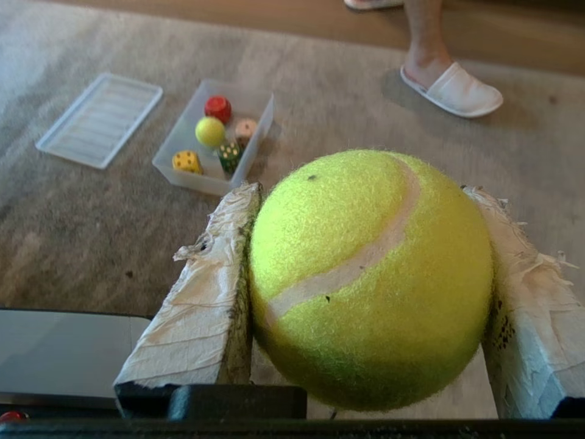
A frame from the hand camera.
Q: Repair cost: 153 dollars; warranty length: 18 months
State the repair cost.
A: The repair cost is 153 dollars.
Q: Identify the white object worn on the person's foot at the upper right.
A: It is a white slipper.
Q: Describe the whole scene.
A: A gripper with fingers wrapped in worn, pale tape holds a yellow-green tennis ball above a greyish carpet. Behind it, a clear plastic container holds dice and a small yellow ball, with what looks like its lid lying beside it. A person's foot in a white slipper is visible at the upper right.
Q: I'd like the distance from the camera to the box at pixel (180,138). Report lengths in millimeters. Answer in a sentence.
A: That's 965 mm.
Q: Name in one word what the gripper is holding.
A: Ball
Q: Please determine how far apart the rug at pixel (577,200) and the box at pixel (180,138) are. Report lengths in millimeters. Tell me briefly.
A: Close to 931 mm.
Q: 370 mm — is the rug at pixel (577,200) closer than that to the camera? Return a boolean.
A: False
